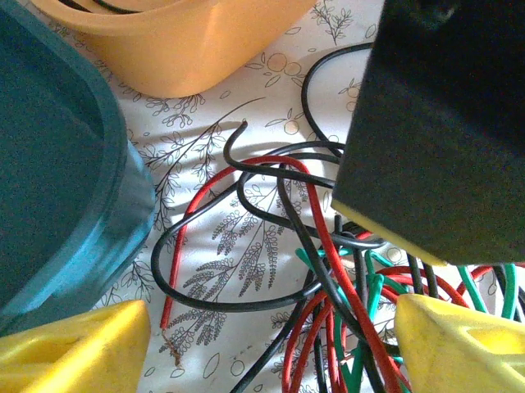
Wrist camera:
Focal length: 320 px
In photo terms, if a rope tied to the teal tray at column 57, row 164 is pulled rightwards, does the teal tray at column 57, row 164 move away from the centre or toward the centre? toward the centre
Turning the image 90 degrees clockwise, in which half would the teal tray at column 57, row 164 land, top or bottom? top
